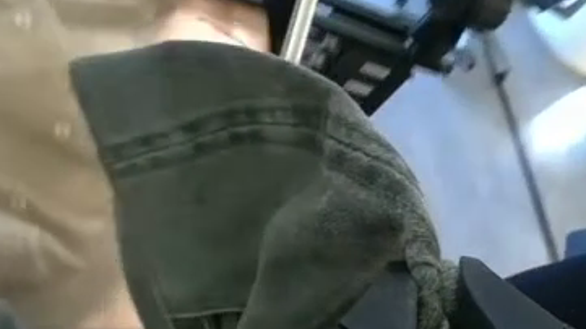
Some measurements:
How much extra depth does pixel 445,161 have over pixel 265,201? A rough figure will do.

2016 mm

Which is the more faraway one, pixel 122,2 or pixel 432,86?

Pixel 432,86

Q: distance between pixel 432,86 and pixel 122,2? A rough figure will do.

2030 mm

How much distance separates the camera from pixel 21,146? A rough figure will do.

341 mm

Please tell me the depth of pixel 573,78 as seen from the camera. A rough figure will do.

3260 mm

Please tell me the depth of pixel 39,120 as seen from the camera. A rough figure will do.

342 mm

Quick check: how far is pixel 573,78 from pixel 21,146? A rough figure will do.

3586 mm

